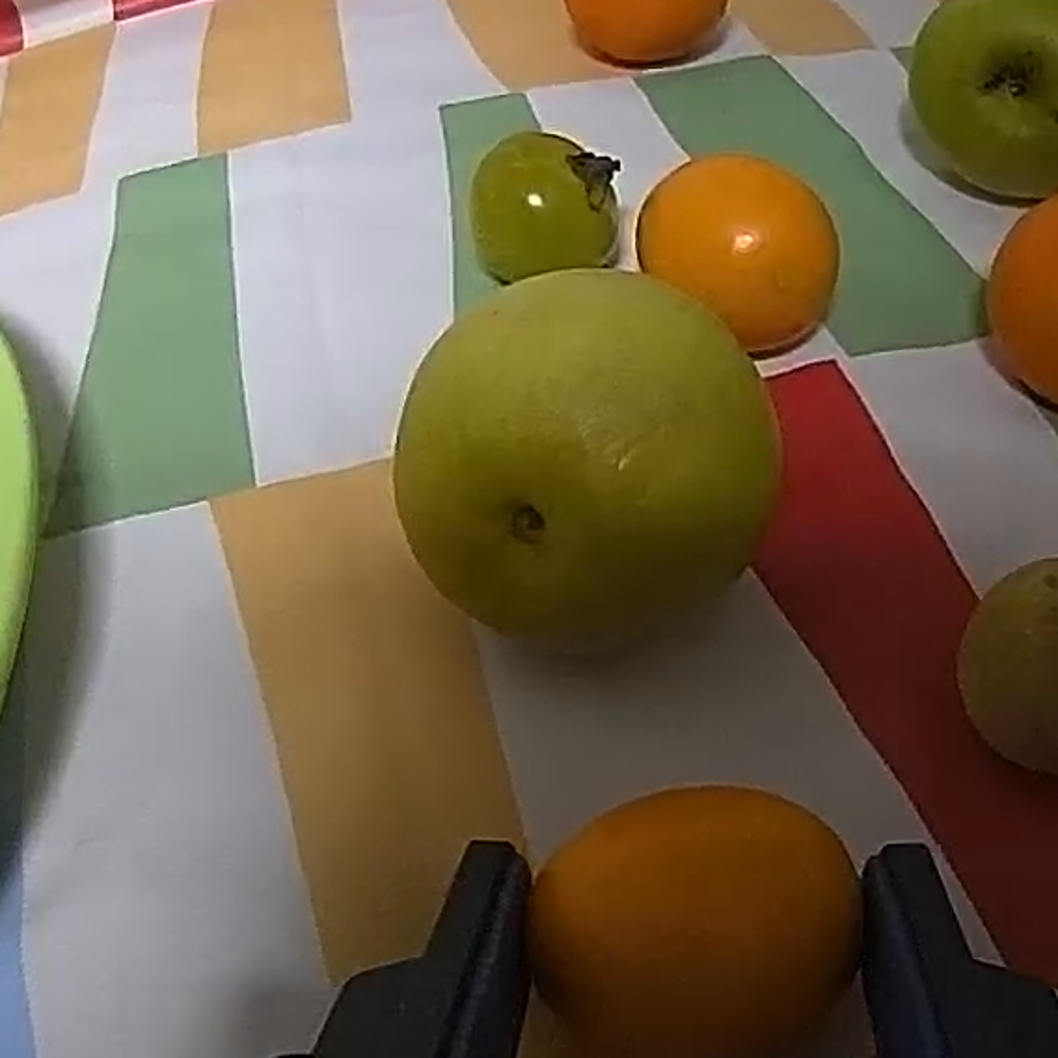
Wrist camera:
Query: With depth measured from the camera, does `depth(the large yellow-green apple at pixel (589, 440)) < depth(the green apple at pixel (1023, 88))` hold?
Result: yes
Query: With y pointing up, when moving the mouse from the green apple at pixel (1023, 88) to the large yellow-green apple at pixel (589, 440), is the vertical offset positive or negative?
Result: negative
Query: Sweeping a vertical line from the image's left edge toward its right, would it reach the green apple at pixel (1023, 88) before the large yellow-green apple at pixel (589, 440)?
Result: no
Query: Would 'it's to the left of the green apple at pixel (1023, 88)' be a correct hint for locating the large yellow-green apple at pixel (589, 440) in this photo?
Result: yes
Query: Suppose a depth sensor read the large yellow-green apple at pixel (589, 440) as exactly as far away as the green apple at pixel (1023, 88), and the reading for the green apple at pixel (1023, 88) was accurate. Was the reading for the large yellow-green apple at pixel (589, 440) too high or too low?
Result: too high
